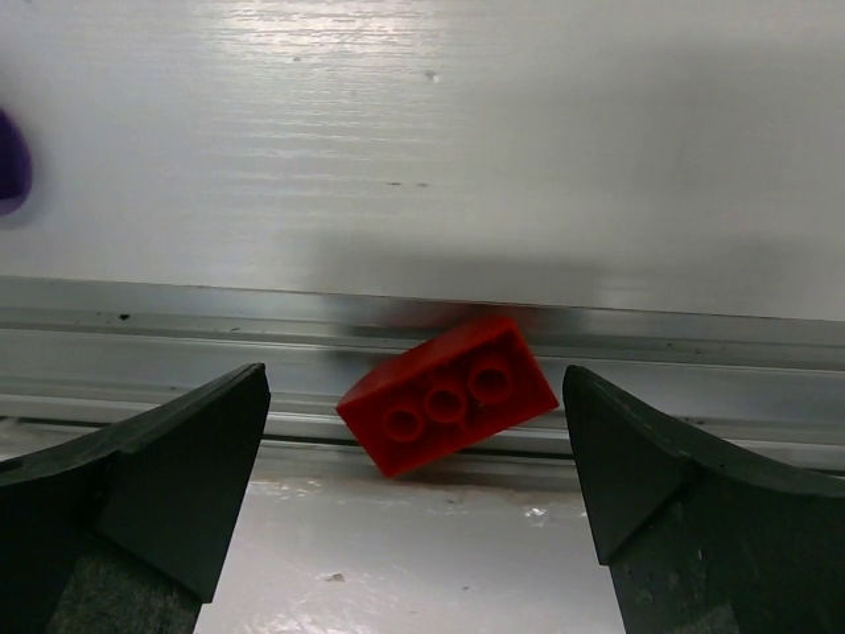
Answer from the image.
If the metal rail near (159, 330) were pushed sideways toward the image's middle, would it go right or left?
right
Would a small leftward step of the gripper, as seen by the wrist camera, shrink its side-to-side gap to the metal rail near (159, 330)?
yes
